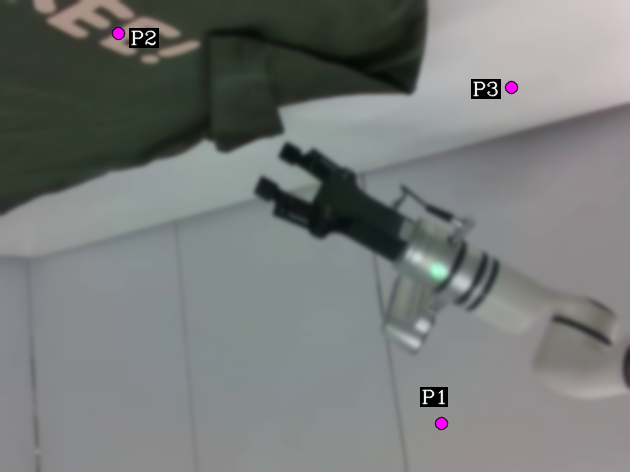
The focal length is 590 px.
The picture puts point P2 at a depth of 42.4 cm.
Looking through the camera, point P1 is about 87.7 cm away.
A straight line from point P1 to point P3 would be 49.1 cm long.
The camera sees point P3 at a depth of 65.7 cm.
